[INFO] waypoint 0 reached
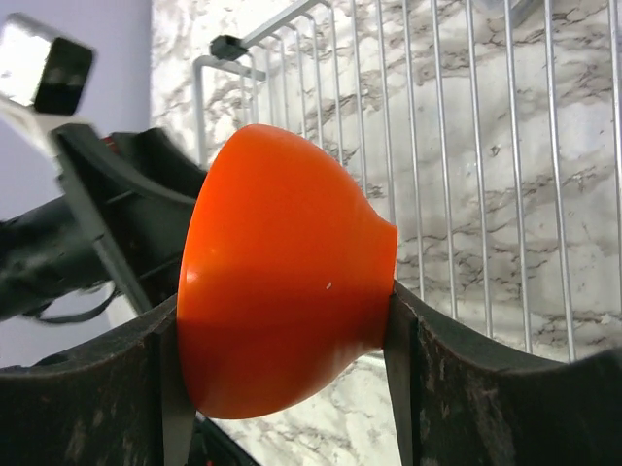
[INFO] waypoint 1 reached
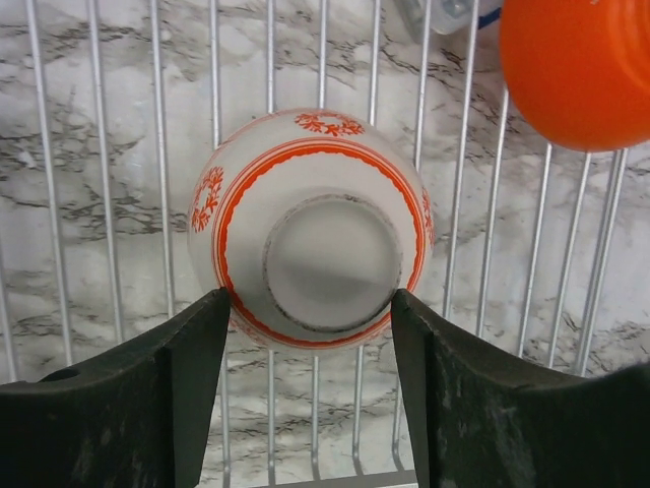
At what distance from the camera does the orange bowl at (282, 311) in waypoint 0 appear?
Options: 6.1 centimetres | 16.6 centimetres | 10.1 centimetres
10.1 centimetres
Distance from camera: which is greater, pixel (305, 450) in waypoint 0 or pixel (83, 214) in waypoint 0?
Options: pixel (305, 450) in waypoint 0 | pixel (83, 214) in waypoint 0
pixel (305, 450) in waypoint 0
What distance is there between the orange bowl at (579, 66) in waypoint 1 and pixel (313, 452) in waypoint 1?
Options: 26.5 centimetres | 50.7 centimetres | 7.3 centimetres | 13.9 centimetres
26.5 centimetres
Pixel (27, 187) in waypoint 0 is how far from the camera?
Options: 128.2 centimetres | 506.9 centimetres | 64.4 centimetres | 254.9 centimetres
64.4 centimetres
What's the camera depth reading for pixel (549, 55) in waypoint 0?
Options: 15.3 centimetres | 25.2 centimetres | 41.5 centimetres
25.2 centimetres
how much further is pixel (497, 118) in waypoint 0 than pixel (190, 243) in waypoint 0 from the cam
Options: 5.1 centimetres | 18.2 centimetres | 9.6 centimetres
18.2 centimetres
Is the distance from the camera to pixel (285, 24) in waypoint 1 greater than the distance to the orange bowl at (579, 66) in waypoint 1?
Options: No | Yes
Yes
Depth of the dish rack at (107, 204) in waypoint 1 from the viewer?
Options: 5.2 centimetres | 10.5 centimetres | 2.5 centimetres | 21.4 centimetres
21.4 centimetres
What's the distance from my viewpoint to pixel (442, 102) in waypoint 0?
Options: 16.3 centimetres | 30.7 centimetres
30.7 centimetres
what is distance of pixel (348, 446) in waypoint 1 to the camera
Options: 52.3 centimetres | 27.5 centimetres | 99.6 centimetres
27.5 centimetres
